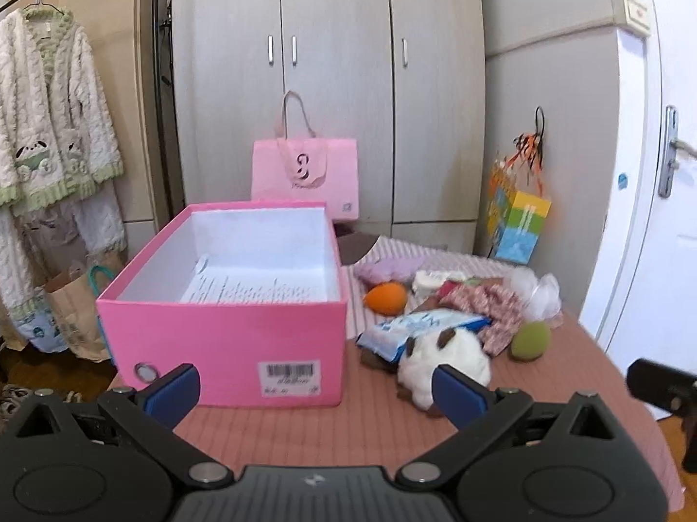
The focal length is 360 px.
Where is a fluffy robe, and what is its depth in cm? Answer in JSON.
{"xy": [41, 124], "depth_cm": 75.1}
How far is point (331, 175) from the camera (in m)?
1.036
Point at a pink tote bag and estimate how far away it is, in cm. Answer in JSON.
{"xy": [306, 173], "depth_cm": 103.8}
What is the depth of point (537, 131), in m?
0.813
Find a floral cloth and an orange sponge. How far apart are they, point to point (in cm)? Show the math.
Floral cloth: pixel (488, 301), depth ~ 38.2 cm
Orange sponge: pixel (386, 297), depth ~ 43.2 cm
Offset in the image plane ~ 11.3 cm
Depth offset = 43.2 - 38.2 = 5.0 cm
Straight-line distance = sqrt(offset in the image plane**2 + depth offset**2) = sqrt(11.3**2 + 5.0**2) = 12.4 cm
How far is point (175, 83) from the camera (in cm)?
97.5
